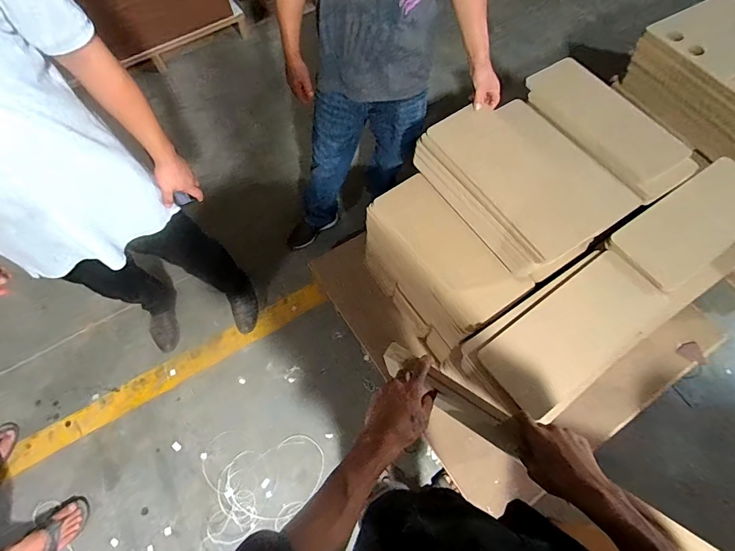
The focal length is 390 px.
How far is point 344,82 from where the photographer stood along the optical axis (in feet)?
3.911

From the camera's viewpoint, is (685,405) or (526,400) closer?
(526,400)

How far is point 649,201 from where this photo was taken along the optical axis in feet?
3.898

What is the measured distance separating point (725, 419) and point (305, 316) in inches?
68.02

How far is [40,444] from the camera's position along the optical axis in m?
1.491

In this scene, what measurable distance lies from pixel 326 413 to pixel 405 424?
3.603ft

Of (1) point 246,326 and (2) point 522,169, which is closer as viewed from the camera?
(2) point 522,169

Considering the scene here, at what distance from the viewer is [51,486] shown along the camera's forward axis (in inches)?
55.67

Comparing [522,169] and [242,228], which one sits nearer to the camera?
[522,169]

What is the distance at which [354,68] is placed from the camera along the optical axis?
112.9 cm

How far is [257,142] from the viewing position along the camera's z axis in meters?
2.297

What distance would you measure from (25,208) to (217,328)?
0.990 meters

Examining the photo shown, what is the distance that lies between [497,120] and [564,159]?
251 millimetres

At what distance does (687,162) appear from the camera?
45.02 inches

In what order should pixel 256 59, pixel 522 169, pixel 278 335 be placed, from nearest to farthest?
pixel 522 169 → pixel 278 335 → pixel 256 59

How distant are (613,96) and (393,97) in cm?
70.1

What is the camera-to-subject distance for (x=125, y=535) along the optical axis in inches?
53.74

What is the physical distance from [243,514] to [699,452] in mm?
1732

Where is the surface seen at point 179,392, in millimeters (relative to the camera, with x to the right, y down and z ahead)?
(-745, 463, 1562)

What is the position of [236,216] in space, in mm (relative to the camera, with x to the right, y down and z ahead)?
(-636, -286, 1908)

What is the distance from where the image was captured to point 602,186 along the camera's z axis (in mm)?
1235

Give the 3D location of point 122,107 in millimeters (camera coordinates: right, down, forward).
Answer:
(-526, -360, 846)

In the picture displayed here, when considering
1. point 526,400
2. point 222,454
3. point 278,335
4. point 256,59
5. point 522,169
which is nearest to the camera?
point 526,400
